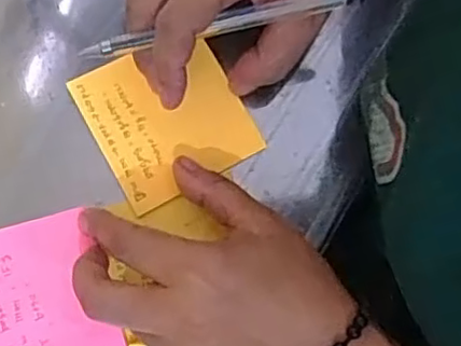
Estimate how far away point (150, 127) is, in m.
0.34
